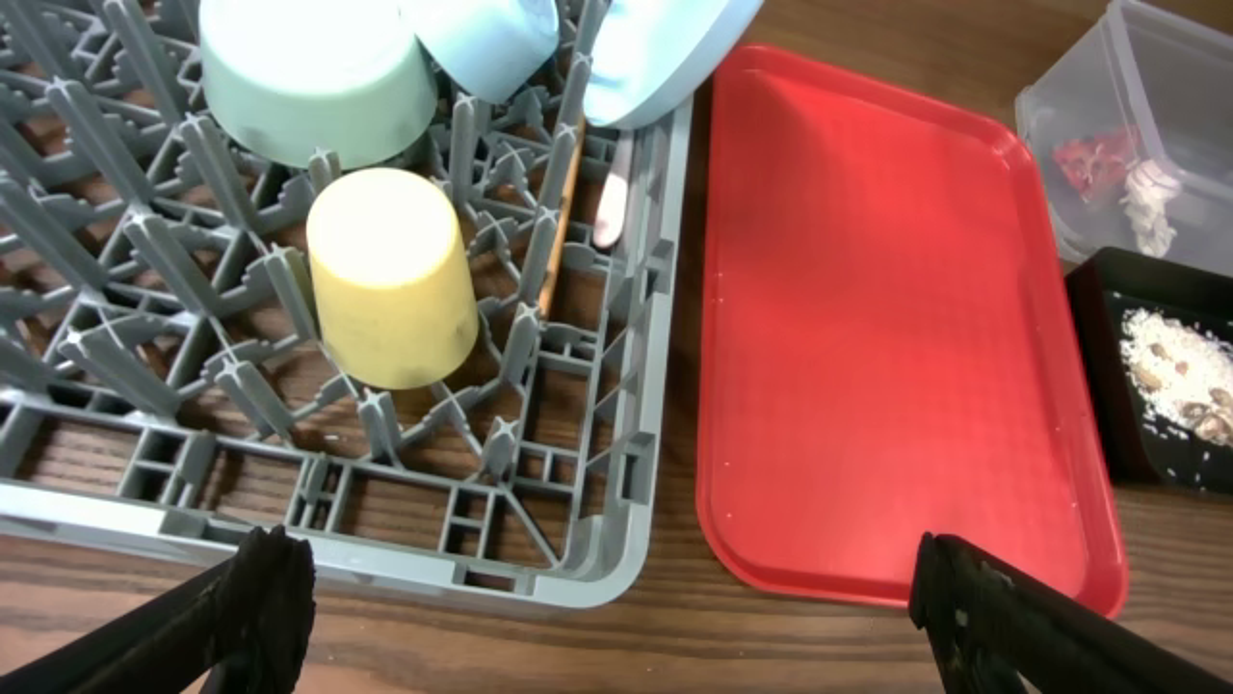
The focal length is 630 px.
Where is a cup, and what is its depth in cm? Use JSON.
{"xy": [392, 274], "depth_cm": 23.6}
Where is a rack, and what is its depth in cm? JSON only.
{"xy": [116, 506], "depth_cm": 19.7}
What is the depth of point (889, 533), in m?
0.38
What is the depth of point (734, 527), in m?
0.36
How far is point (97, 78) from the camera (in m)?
0.34
